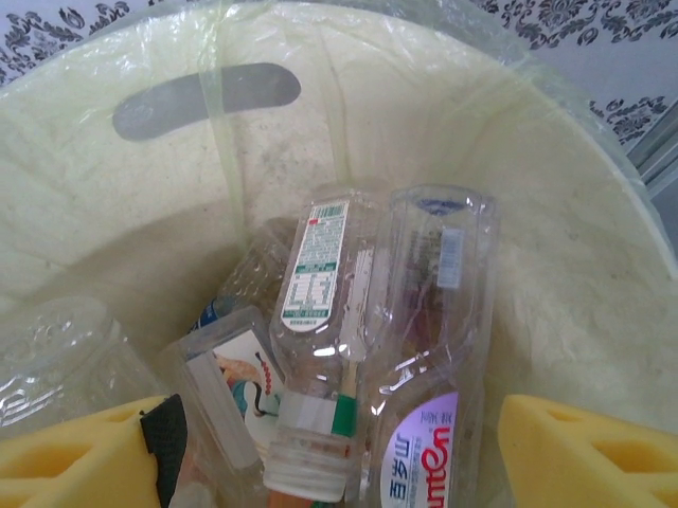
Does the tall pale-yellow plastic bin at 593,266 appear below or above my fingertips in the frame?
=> above
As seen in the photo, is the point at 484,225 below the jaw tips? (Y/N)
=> N
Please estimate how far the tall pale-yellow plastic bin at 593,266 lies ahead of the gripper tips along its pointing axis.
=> 5.5 cm
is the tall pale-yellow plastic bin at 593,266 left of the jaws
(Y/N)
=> N
